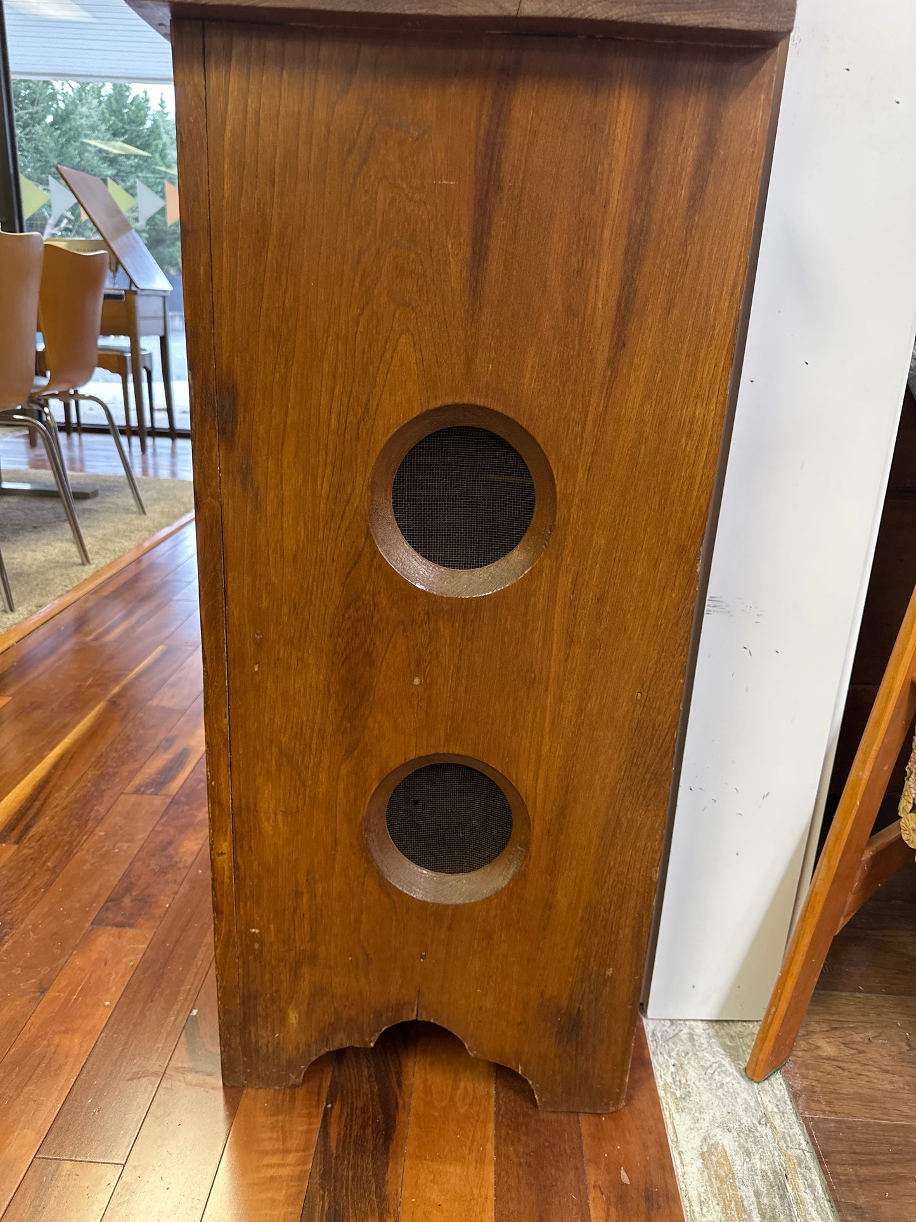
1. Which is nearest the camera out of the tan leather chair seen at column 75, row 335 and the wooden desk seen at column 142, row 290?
The tan leather chair.
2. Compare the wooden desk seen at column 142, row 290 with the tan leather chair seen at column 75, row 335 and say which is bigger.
The wooden desk.
